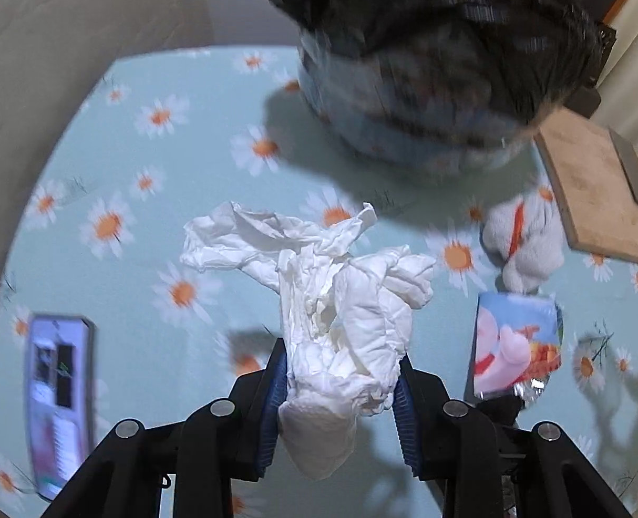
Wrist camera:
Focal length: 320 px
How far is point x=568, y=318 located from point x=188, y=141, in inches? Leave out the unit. 15.9
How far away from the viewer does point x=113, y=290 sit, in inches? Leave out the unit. 8.7
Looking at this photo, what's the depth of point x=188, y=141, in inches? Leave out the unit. 11.1
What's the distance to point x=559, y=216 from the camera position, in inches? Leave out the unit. 11.2
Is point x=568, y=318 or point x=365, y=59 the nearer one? point x=365, y=59
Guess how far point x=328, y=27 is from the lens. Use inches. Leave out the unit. 6.5
